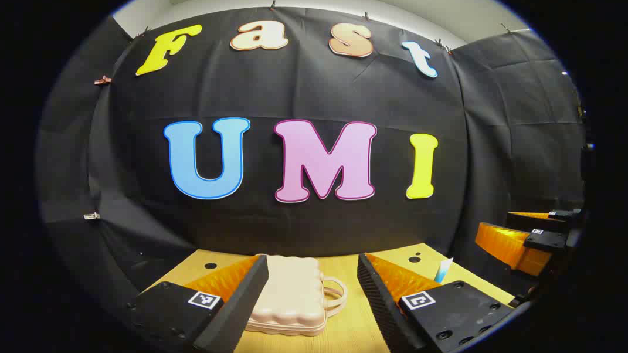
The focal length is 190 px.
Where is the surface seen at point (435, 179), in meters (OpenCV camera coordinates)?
(0.537, 0.018, 0.707)

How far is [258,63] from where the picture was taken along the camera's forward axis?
593 millimetres

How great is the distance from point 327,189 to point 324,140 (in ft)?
0.639

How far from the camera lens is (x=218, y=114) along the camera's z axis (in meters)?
0.584

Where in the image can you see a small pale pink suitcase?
[291, 295]

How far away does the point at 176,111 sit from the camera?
0.546m

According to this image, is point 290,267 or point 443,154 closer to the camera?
point 290,267

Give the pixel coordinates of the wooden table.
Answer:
[349,337]

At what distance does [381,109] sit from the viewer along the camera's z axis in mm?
649

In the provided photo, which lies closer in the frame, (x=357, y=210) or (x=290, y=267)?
(x=290, y=267)

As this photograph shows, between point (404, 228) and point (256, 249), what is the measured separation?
643 millimetres

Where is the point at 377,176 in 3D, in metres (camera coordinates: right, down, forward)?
(0.238, 0.002, 0.675)

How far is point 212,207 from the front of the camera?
24.97 inches

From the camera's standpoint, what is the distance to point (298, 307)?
1.022ft

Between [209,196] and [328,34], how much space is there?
920mm

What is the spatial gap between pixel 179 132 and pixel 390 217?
0.914 m

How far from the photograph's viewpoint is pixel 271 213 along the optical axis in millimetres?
664

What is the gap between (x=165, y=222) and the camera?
620 mm
